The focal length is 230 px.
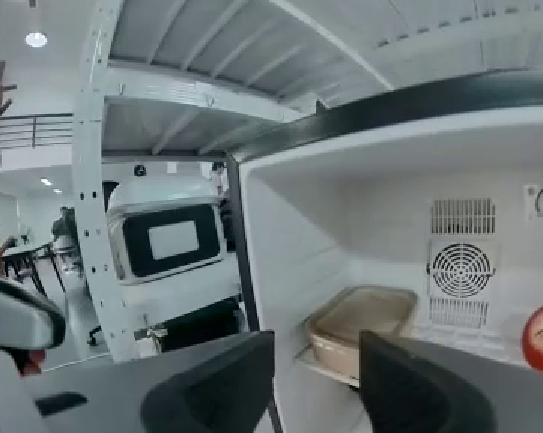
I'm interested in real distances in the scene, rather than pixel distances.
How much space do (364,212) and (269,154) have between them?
0.702ft

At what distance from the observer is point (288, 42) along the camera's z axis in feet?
2.740

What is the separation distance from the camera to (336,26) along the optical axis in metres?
1.651

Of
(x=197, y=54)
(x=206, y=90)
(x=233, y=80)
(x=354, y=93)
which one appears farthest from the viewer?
(x=354, y=93)

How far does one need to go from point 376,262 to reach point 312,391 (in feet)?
0.738

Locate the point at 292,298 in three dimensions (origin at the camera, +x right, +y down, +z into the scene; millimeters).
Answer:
(23, 98, 261)

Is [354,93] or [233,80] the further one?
[354,93]

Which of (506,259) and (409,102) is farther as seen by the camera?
(506,259)

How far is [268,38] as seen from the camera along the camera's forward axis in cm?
80.6

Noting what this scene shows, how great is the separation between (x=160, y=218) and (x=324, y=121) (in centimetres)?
51.4

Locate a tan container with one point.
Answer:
[363, 320]

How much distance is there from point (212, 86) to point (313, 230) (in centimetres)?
41.8

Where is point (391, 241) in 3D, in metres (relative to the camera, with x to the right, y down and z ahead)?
(0.183, 0.038, 0.313)

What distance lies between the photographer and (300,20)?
679 mm

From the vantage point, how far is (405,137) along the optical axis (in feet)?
0.377

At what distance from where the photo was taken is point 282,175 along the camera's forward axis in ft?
0.746

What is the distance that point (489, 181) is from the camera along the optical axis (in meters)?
0.205

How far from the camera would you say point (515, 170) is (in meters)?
0.179
